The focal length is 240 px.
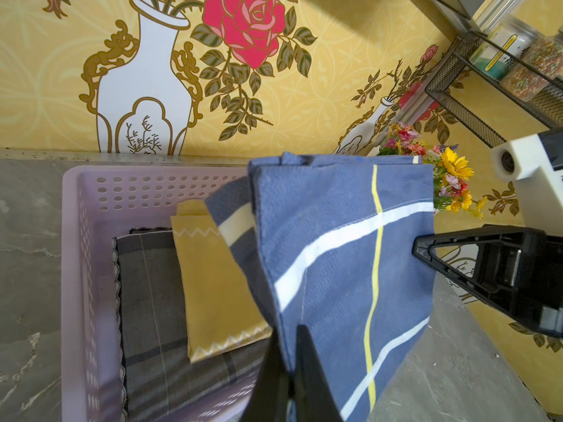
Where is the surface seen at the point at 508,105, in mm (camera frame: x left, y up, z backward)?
(-535, 233, -534)

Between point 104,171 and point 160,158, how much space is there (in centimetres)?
17.8

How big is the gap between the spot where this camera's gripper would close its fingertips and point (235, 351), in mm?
213

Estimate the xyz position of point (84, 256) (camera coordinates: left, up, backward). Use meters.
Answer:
(0.187, -0.040, -0.230)

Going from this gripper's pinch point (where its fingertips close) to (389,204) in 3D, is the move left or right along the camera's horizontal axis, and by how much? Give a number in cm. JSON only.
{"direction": "right", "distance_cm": 8.0}

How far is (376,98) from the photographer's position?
1.973 feet

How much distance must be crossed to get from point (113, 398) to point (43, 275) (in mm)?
138

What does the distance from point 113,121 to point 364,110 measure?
0.550m

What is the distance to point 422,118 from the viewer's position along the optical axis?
26.82 inches

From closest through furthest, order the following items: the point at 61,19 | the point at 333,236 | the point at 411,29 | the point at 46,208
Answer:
1. the point at 333,236
2. the point at 61,19
3. the point at 46,208
4. the point at 411,29

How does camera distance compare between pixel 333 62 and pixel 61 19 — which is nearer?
pixel 61 19

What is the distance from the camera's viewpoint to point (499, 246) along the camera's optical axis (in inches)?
7.79

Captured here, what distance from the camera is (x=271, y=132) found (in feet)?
1.723

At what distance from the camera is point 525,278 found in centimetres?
18.4

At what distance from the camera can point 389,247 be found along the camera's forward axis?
182 mm

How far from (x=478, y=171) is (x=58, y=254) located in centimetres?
83.3

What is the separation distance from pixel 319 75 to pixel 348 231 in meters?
0.424

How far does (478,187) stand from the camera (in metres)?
0.595

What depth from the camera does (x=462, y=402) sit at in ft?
1.312

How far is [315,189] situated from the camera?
0.357 feet

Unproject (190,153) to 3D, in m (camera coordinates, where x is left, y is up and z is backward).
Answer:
(0.180, 0.107, -0.469)

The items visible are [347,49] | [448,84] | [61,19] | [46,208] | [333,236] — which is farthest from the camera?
[448,84]

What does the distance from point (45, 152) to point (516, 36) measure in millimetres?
815

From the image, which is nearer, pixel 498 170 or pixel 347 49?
pixel 498 170

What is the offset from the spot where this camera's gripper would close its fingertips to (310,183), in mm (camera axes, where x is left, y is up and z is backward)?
(-11, 60, -8)

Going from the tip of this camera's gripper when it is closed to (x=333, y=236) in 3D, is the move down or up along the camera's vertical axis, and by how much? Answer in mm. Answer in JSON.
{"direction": "up", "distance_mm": 36}
